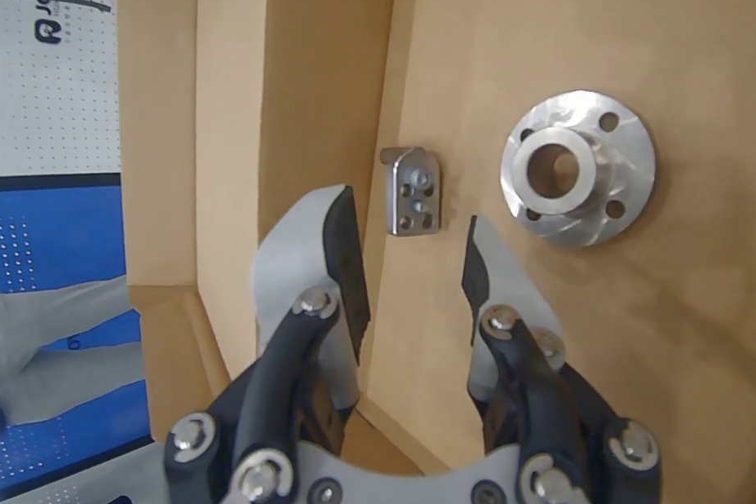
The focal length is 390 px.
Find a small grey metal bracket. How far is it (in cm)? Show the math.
Position in the image: (413, 169)
Opposite edges: (408, 147), (417, 235)
Size in pixels = √((417 − 408)² + (235 − 147)²) = 88 px
Physical size ≈ 4.1 cm
Depth = focal length × physical size ÷ size in pixels = 390 × 4.1 ÷ 88 = 18.2 cm
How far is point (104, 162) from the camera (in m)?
1.733
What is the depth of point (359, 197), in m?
0.220
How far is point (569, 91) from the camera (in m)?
0.141
